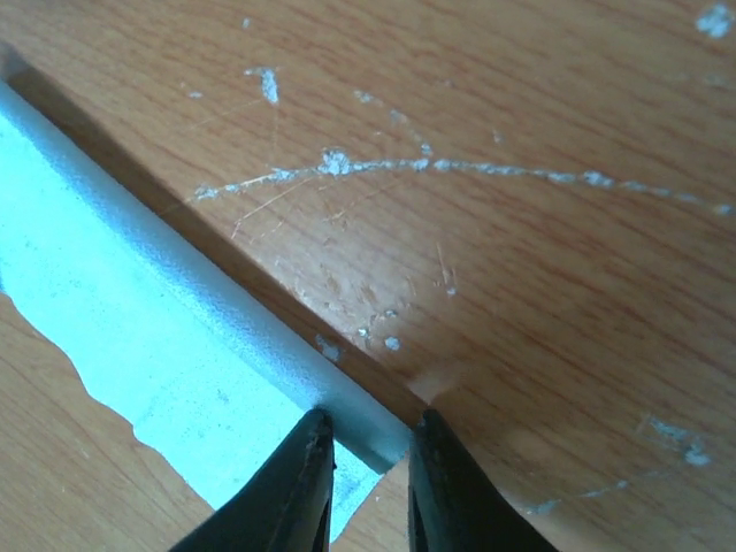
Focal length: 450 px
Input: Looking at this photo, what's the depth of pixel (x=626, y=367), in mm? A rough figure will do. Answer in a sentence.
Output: The range from the camera to pixel (x=626, y=367) is 78 mm.
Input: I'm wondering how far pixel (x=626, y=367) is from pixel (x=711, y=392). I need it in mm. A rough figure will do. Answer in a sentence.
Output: The Euclidean distance from pixel (x=711, y=392) to pixel (x=626, y=367) measures 13 mm.
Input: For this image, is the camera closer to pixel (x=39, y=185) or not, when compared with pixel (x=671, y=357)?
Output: no
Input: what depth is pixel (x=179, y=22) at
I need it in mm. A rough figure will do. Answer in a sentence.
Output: The camera's distance to pixel (x=179, y=22) comes out to 94 mm.
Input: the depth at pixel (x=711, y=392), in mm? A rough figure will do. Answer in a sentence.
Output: The camera sees pixel (x=711, y=392) at a depth of 74 mm.
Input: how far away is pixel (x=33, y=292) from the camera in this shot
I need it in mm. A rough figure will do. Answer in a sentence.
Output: The estimated depth of pixel (x=33, y=292) from the camera is 132 mm.
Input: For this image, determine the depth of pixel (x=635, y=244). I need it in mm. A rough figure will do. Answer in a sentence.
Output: The camera's distance to pixel (x=635, y=244) comes out to 73 mm.
